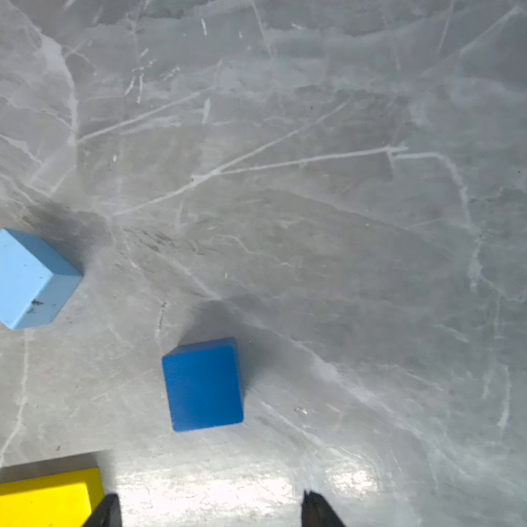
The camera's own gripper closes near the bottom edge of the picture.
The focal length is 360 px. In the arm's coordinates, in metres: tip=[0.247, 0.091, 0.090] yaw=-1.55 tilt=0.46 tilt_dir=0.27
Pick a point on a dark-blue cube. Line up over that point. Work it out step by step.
Dark-blue cube: at (203, 383)
Spot straight below the gripper: (229, 416)
Gap right in the picture: about -0.009 m
Gap up in the picture: about 0.021 m
Picture right, in the arm's axes = (cos(yaw), sin(yaw)) = (cos(-1.55), sin(-1.55)) = (0.021, -1.000)
Picture up, in the arm's axes = (-sin(yaw), cos(yaw)) = (1.000, 0.021)
Move = gap right * picture right + gap up * picture up = -0.009 * (0.021, -1.000) + 0.021 * (1.000, 0.021) = (0.021, 0.009) m
New position = tip + move = (0.247, 0.091) + (0.021, 0.009) = (0.268, 0.100) m
Distance to move = sqrt(0.021^2 + 0.009^2) = 0.023 m
Already lined up (within 0.02 m)? 0.023 >= 0.02, so no
